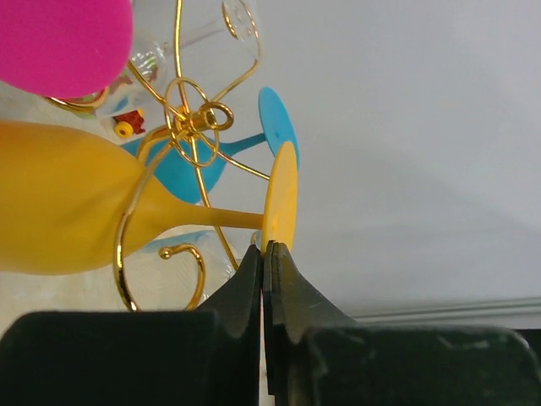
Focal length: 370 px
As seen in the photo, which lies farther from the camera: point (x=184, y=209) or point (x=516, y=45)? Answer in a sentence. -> In this photo, of point (x=184, y=209) and point (x=516, y=45), the more distant one is point (x=516, y=45).
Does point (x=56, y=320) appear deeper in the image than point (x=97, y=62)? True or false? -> false
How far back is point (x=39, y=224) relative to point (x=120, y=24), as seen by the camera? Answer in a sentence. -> The extra depth of point (x=39, y=224) over point (x=120, y=24) is 2.2 cm.
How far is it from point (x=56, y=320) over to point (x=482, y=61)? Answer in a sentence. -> Measured in 3D, the distance from point (x=56, y=320) to point (x=482, y=61) is 61.2 cm.
